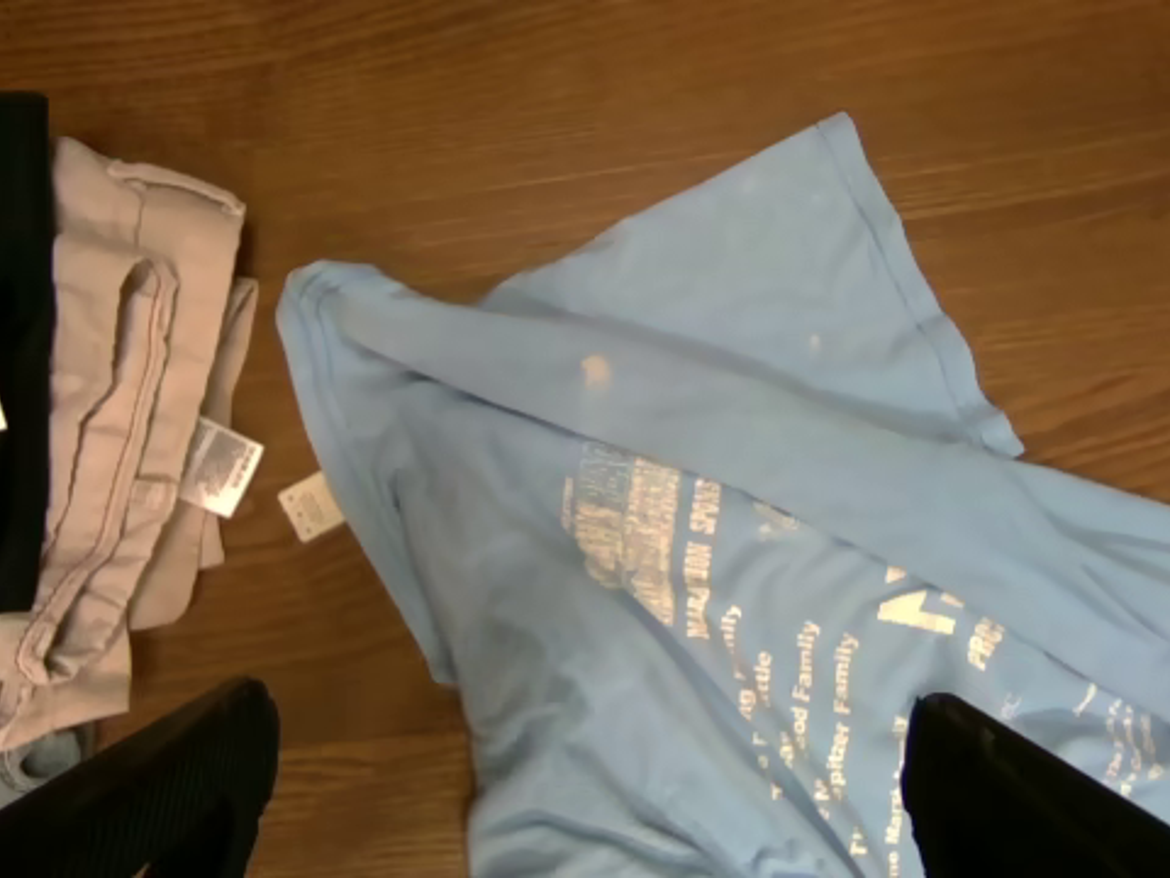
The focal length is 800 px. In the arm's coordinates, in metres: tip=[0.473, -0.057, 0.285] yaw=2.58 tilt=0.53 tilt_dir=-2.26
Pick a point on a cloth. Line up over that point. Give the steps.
Cloth: pixel (28, 667)
Going straight down, the gripper lands at: (549, 550)
Offset right in the picture ~ -0.193 m
Offset up in the picture ~ -0.037 m
Picture right, in the arm's axes = (cos(yaw), sin(yaw)) = (cos(2.58), sin(2.58)) = (-0.846, 0.533)
Picture up, in the arm's axes = (-sin(yaw), cos(yaw)) = (-0.533, -0.846)
Move = offset right * picture right + offset up * picture up = -0.193 * (-0.846, 0.533) + (-0.037) * (-0.533, -0.846) = (0.183, -0.072) m
New position = tip + move = (0.473, -0.057) + (0.183, -0.072) = (0.656, -0.129) m
Length of the move = sqrt(0.183**2 + (-0.072)**2) = 0.197 m
Already lined up (within 0.02 m)? 0.197 >= 0.02, so no
